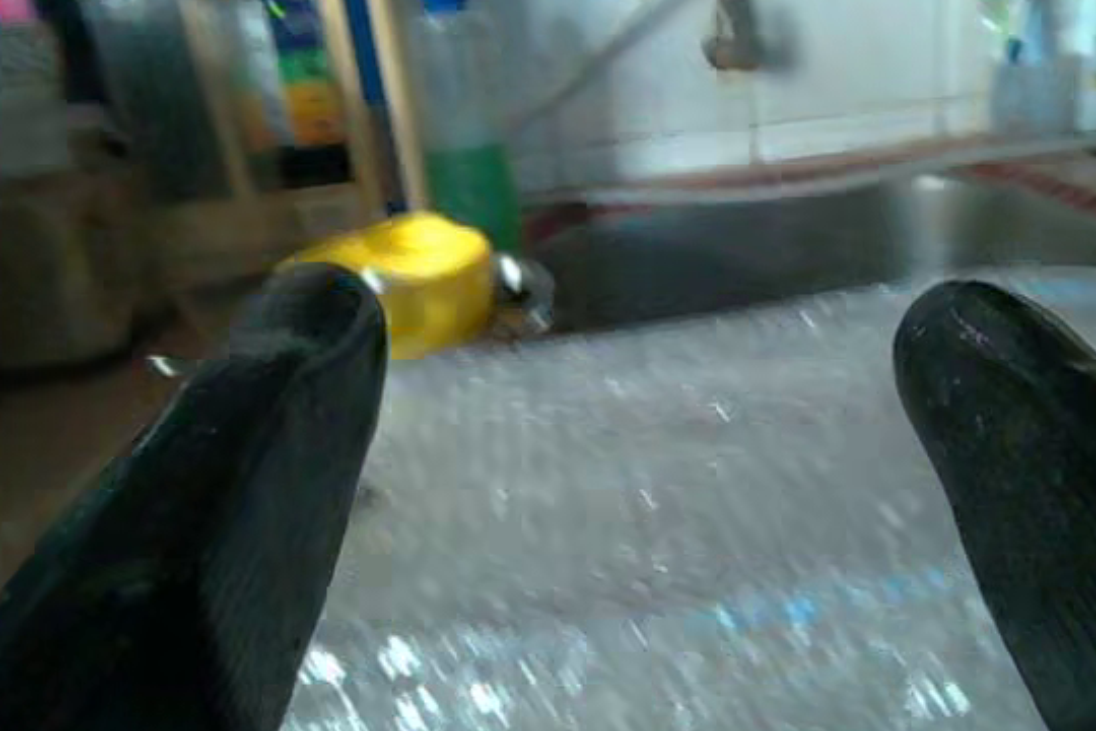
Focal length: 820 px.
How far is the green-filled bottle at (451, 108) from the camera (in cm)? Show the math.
Real size ≈ 5.0 cm
Edges: (422, 113), (494, 102)
Apparent size = sqrt((494 - 422)^2 + (113 - 102)^2) = 73 px
Depth = focal length * real size / apparent size = 820 * 5.0 / 73 = 56.2 cm
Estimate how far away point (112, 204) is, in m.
0.47
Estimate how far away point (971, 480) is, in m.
0.09
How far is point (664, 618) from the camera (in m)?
0.23
